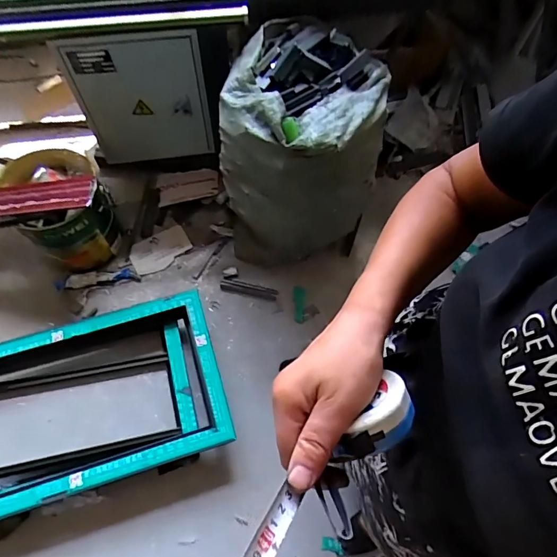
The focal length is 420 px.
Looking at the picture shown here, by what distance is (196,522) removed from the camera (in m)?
1.27

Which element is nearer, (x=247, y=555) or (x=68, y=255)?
(x=247, y=555)

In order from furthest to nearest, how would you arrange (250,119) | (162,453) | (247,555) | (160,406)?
(160,406), (162,453), (250,119), (247,555)

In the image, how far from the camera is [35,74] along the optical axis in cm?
199.4

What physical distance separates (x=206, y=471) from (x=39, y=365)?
2.071ft

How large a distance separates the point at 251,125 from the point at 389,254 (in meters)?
0.77

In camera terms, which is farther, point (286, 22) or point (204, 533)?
point (204, 533)

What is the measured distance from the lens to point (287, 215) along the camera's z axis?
1231mm

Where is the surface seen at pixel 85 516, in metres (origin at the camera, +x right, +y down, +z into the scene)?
(-0.564, 0.696, 1.241)

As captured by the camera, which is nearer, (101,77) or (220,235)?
(101,77)

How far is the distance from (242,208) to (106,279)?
25.33 inches

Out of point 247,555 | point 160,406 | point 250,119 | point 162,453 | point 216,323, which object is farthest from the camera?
point 216,323

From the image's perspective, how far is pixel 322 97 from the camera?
1046mm

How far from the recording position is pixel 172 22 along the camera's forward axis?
41.32 inches

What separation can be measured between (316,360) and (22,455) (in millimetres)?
1376

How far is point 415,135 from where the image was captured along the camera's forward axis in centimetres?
164.8

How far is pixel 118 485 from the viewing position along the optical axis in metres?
1.26

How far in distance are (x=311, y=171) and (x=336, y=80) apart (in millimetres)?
238

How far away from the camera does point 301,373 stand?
289mm

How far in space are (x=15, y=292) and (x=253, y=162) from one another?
1.05 metres

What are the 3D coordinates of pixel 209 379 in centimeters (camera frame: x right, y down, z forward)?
(-21.2, 30.9, 129.7)

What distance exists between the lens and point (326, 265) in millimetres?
1581

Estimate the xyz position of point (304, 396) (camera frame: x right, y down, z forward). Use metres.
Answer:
(0.017, 0.078, 0.280)
